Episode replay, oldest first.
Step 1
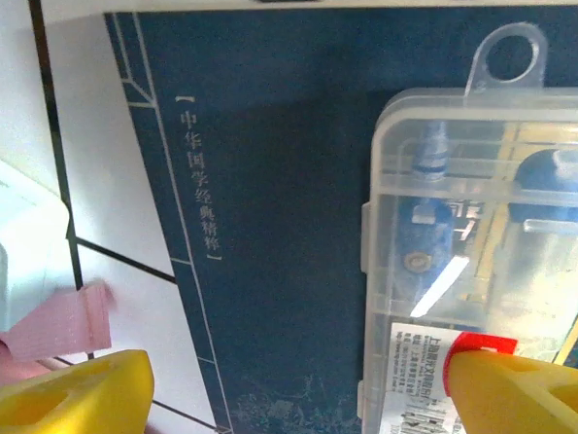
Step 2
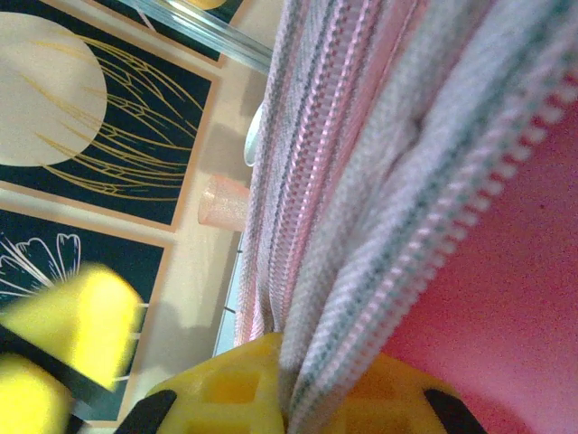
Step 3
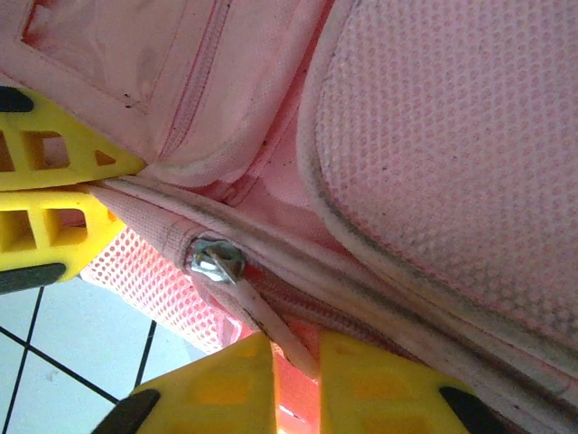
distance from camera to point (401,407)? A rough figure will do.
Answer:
Roughly 6 cm.
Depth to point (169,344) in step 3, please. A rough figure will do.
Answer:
The camera is 21 cm from point (169,344) in step 3.
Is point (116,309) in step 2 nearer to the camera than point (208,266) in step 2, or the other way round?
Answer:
Closer: point (116,309) in step 2
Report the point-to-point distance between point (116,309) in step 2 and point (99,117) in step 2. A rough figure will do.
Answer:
Somewhere around 58 cm.
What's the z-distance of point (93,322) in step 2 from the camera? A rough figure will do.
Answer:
Around 16 cm.
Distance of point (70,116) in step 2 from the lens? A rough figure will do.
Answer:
The camera is 60 cm from point (70,116) in step 2.
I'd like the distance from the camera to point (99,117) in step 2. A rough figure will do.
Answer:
Close to 62 cm.
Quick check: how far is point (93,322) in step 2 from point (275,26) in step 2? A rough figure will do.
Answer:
67 cm or so.
